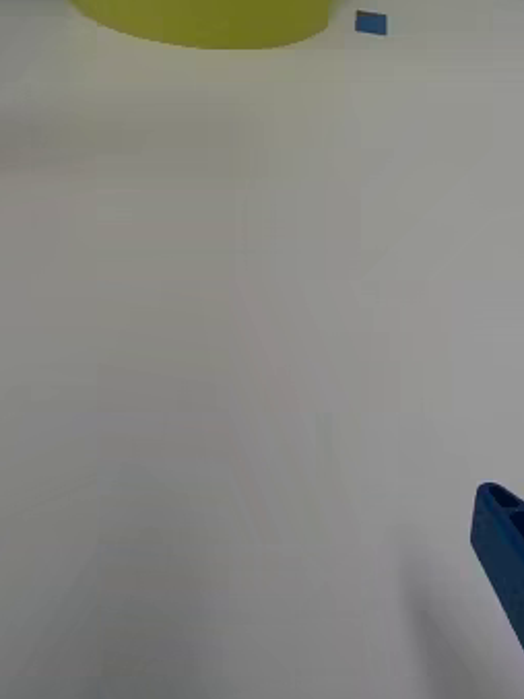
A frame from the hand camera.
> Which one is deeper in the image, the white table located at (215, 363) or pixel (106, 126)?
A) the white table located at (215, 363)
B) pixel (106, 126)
B
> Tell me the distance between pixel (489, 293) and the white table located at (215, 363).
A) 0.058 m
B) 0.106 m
B
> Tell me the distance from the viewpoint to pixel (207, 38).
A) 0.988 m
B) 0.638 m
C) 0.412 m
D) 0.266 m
C
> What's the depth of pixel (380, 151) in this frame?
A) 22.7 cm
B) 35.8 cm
B
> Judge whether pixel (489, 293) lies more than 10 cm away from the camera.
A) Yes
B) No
A
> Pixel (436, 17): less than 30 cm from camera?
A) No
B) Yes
A
